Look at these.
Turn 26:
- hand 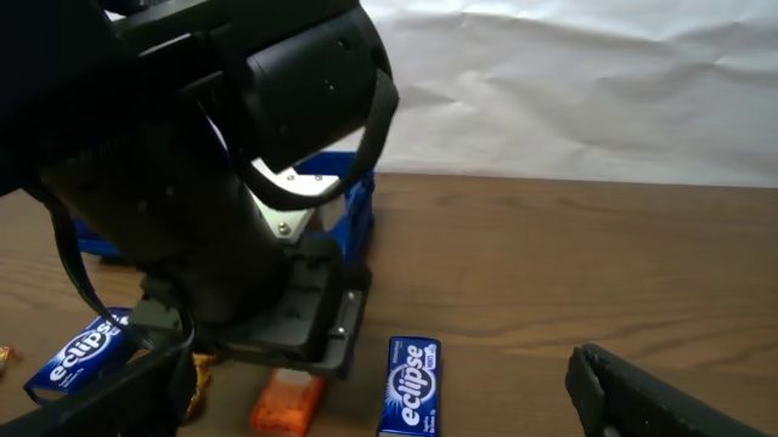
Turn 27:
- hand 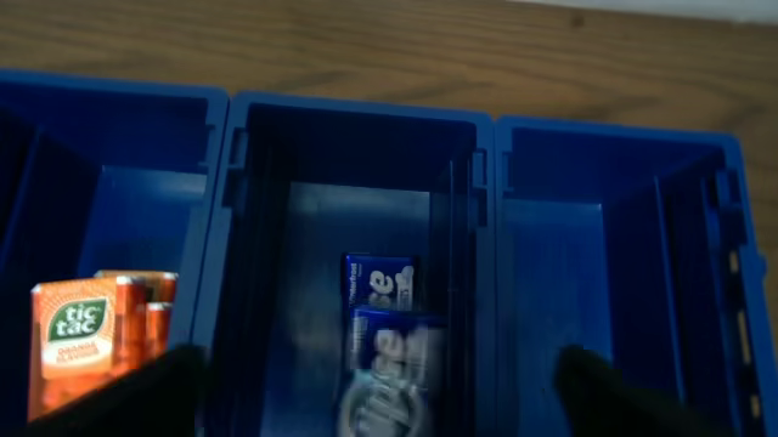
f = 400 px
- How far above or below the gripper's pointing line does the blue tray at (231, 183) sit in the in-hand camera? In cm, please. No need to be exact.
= 2 up
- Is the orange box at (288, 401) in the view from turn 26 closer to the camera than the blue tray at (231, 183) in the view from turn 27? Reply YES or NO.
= NO.
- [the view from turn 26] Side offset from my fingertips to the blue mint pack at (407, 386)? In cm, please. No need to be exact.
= 1 right
